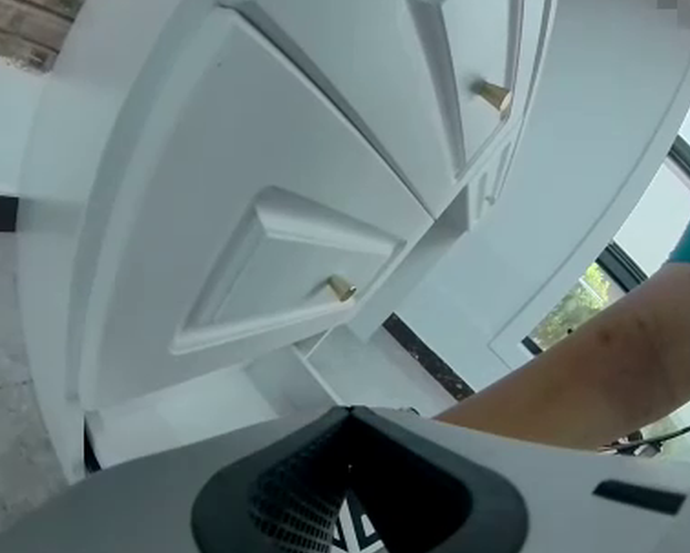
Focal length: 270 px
Input: Quick one: the cabinet doors seen at (x=313, y=181) nearer the lens than the surface at (x=457, y=378)? Return a boolean.
Output: True
Input: Distance of the surface at (x=424, y=79) from camera < 300 millimeters? Return a boolean.
Output: True
Input: how far away is the surface at (x=460, y=365) from the camera in this shot
Answer in millimetres.
Output: Its depth is about 1209 millimeters.
Input: I need the actual distance from the cabinet doors seen at (x=313, y=181) to the surface at (x=230, y=208), not the on-screen one. Answer in millimetres.
Output: ~48 millimeters
Input: Given the surface at (x=512, y=364) and the surface at (x=344, y=252), return the one closer to the camera.
Output: The surface at (x=344, y=252), it seems.
